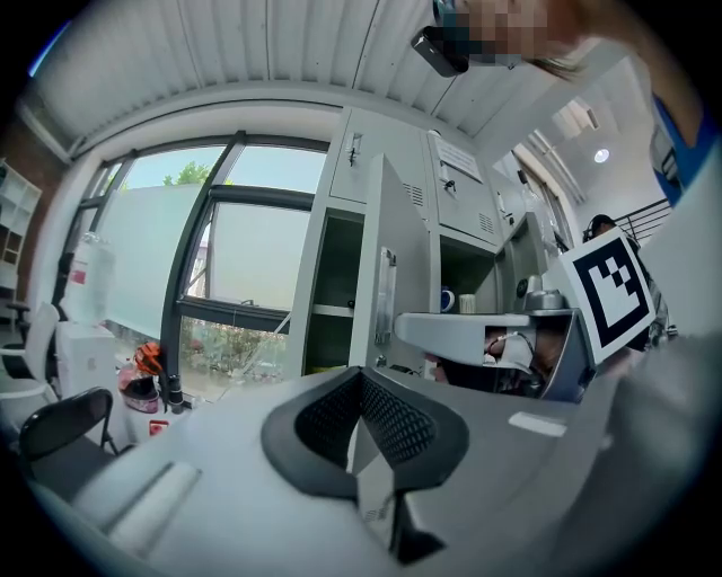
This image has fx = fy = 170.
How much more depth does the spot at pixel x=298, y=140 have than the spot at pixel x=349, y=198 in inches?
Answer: Depth difference is 33.4 inches.
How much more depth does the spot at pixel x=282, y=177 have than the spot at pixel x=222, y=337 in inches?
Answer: Depth difference is 6.4 inches.
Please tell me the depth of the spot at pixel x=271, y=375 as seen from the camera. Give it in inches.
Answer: It's roughly 42.6 inches from the lens.
